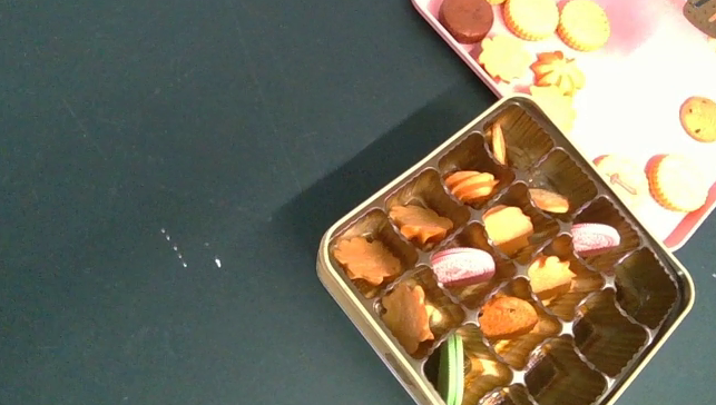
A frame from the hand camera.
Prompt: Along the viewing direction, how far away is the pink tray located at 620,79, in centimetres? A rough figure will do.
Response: 39 cm

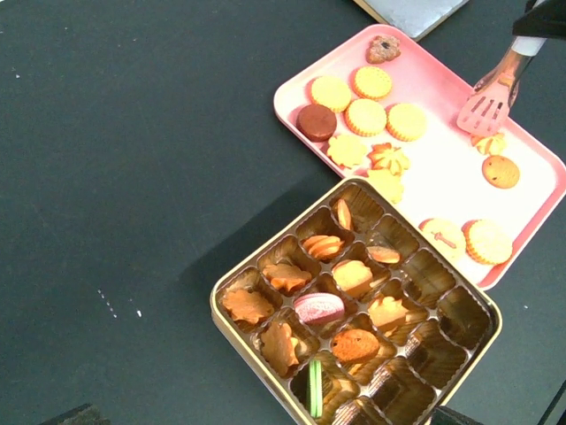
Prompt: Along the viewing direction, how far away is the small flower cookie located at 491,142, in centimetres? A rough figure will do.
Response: 46 cm

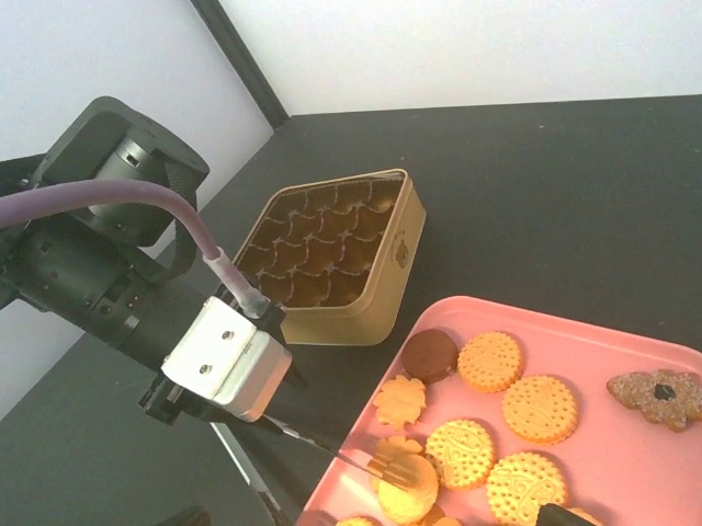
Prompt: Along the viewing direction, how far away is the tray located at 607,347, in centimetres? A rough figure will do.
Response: 32 cm

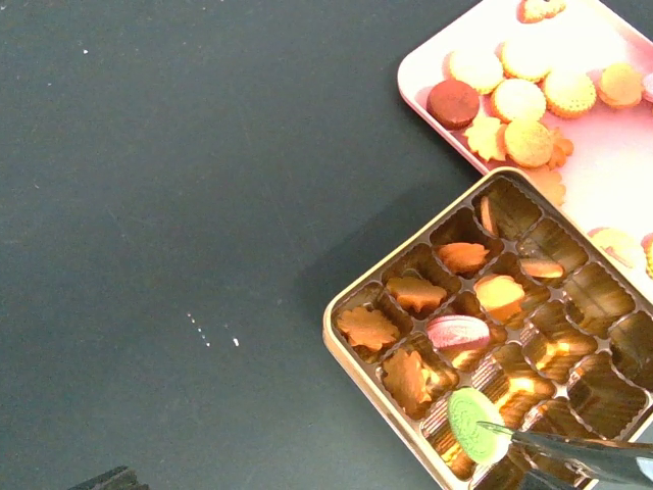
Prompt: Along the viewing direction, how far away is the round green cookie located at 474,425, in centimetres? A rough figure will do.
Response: 26 cm

